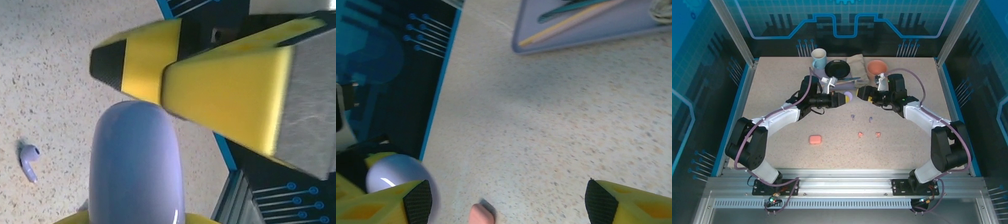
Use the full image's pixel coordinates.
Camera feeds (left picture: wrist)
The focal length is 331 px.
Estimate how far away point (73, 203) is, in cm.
32.1
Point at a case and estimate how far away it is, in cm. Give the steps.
Pixel: (135, 188)
Edges: (88, 205), (184, 203)
Size in pixels = √((184 - 88)² + (205 - 203)²) = 96 px
True size ≈ 2.0 cm
Depth = focal length × true size / size in pixels = 331 × 2.0 / 96 = 6.9 cm
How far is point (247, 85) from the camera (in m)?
0.103
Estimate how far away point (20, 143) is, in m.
0.291
